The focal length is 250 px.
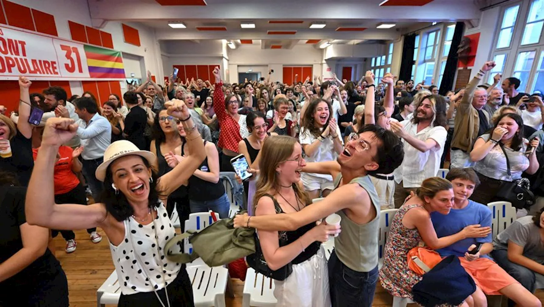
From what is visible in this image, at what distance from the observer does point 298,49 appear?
59.1 ft

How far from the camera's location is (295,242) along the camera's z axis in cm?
118

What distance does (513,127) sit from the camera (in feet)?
7.94

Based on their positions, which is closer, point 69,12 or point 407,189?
point 407,189

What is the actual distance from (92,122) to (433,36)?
12355 millimetres

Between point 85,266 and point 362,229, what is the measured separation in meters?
3.02

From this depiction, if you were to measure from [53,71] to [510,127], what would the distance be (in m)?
7.85

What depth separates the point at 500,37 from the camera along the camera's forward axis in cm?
723

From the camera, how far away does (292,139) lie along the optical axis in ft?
4.51

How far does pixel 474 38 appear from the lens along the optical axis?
25.6 feet

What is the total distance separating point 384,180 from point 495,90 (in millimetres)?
2987

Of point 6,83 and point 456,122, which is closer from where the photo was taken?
point 456,122

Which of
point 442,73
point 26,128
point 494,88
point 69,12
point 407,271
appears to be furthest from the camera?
point 442,73

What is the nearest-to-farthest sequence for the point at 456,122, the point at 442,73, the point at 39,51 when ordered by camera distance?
1. the point at 456,122
2. the point at 39,51
3. the point at 442,73

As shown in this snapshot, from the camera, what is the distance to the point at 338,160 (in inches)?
54.4

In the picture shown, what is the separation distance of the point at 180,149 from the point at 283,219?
4.89ft

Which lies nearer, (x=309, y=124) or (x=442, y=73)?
(x=309, y=124)

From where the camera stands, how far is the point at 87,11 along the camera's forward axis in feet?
22.9

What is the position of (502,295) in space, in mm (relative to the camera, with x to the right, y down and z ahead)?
(1930, 1192, 2111)

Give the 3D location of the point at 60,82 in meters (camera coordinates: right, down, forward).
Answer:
(-4.86, -1.63, 5.79)

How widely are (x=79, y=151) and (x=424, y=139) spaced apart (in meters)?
3.61

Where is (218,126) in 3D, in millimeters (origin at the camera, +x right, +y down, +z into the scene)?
(-979, -499, 4633)

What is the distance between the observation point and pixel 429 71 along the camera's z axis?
10.8 meters
